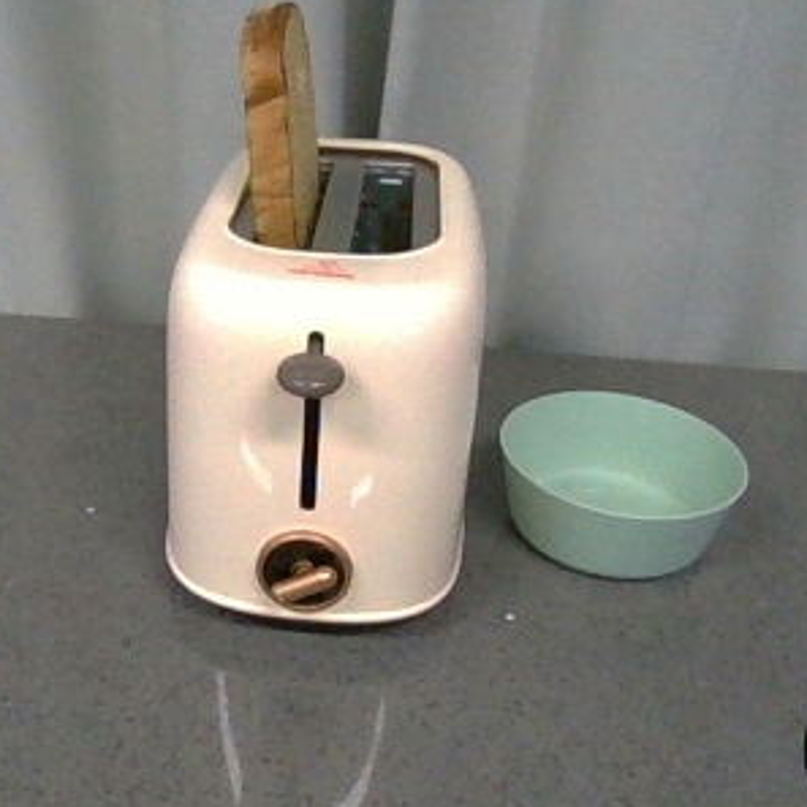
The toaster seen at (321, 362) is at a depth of 15 inches.
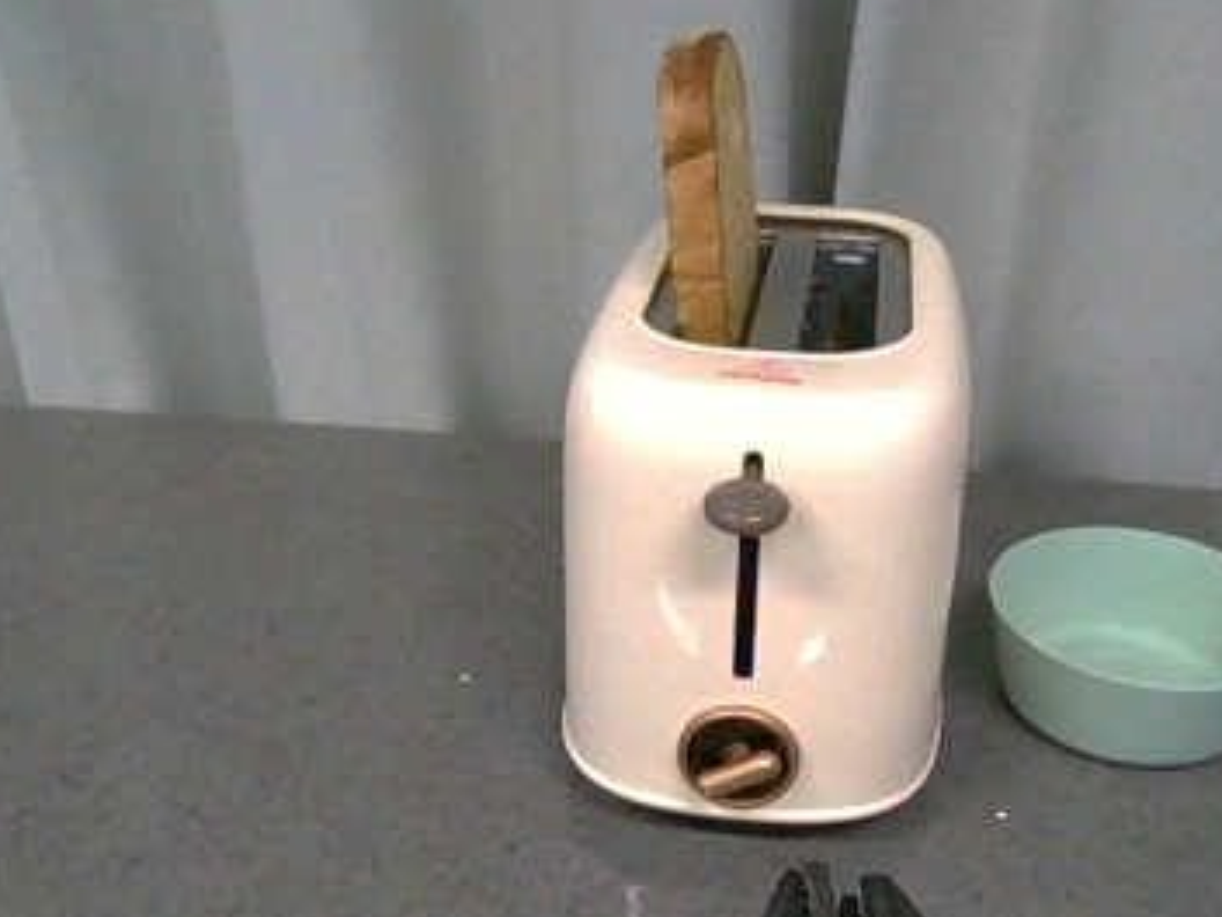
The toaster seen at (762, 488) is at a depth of 15 inches.
